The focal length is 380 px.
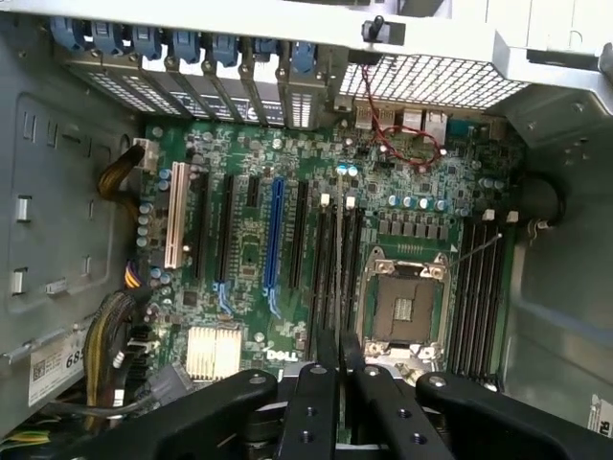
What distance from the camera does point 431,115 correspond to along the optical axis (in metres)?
0.288

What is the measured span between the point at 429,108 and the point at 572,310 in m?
0.177

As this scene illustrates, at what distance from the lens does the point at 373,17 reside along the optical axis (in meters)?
0.168

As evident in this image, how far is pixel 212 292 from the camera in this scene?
0.327 m

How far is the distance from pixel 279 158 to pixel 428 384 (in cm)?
25.1

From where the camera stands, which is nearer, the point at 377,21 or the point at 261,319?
the point at 377,21

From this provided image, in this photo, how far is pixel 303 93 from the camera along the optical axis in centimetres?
22.6

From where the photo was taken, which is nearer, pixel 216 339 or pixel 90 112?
pixel 90 112

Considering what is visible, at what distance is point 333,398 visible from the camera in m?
0.093

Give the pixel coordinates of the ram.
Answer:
(339, 279)

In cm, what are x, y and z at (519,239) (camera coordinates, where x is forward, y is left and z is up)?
(32.4, -18.5, -0.4)

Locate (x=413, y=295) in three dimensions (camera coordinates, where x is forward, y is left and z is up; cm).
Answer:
(32.9, -9.4, -5.3)

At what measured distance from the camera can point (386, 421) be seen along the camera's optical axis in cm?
8.1

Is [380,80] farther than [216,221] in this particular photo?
No

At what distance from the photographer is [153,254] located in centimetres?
31.9

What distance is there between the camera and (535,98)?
22.9 centimetres

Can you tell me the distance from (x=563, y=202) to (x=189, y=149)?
0.974 feet

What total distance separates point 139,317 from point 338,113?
9.47 inches
